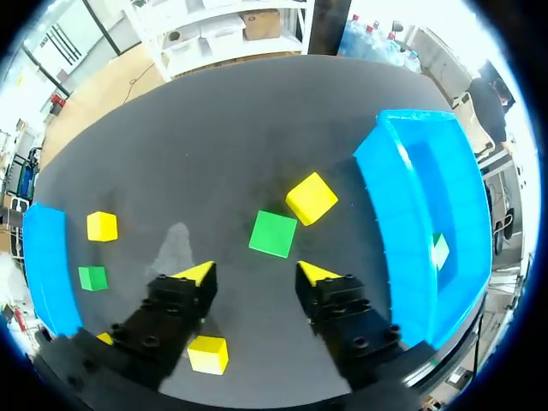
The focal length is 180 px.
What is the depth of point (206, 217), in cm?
16.3
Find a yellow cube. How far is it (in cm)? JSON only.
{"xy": [310, 197], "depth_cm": 13.2}
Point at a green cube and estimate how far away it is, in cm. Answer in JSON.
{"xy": [274, 234], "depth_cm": 12.7}
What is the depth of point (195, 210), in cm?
16.5
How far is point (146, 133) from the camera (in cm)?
18.9
